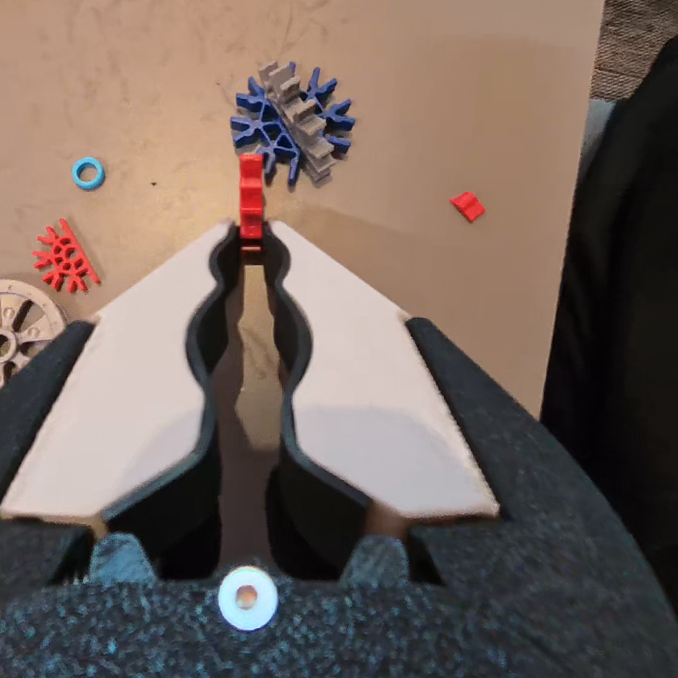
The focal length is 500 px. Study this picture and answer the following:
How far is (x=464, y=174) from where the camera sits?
163 mm

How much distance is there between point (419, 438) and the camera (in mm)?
78

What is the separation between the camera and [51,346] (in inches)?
3.24

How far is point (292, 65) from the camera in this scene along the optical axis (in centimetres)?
14.7

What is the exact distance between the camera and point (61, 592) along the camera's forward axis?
5.2 centimetres

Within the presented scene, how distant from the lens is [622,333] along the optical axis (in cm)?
22.8

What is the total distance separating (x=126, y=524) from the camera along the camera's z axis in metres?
0.06

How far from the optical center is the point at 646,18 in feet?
3.30

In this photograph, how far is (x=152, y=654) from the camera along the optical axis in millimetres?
49
